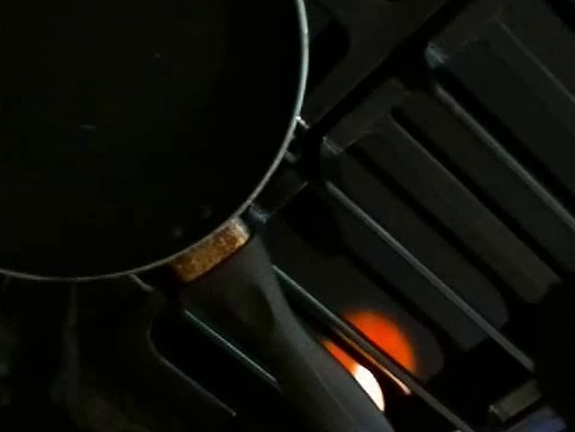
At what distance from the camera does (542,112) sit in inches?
17.37

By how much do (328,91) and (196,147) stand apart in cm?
6.9

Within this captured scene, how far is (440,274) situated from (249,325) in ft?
0.349

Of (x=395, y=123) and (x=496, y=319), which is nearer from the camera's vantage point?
(x=395, y=123)

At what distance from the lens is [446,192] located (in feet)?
1.499

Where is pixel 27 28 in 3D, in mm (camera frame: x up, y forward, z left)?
(90, 398, 123)

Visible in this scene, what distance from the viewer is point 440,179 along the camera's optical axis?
1.486 feet

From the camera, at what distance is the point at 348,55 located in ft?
1.366

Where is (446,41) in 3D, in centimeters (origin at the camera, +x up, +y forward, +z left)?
(8.0, 41.5, -7.1)

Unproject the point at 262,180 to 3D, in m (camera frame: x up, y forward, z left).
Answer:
(0.016, 0.386, 0.012)

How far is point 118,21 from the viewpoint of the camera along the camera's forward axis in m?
0.399

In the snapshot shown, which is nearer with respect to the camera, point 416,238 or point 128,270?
point 128,270

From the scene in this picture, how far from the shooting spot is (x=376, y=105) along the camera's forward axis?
42.9cm

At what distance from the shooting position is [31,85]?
410 mm

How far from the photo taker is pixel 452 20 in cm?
41.2

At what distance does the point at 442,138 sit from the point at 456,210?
0.042m

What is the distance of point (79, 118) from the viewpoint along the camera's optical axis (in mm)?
420

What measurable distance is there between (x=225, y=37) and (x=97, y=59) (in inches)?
2.46

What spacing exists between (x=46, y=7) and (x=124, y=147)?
7.8cm

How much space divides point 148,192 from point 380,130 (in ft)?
0.386
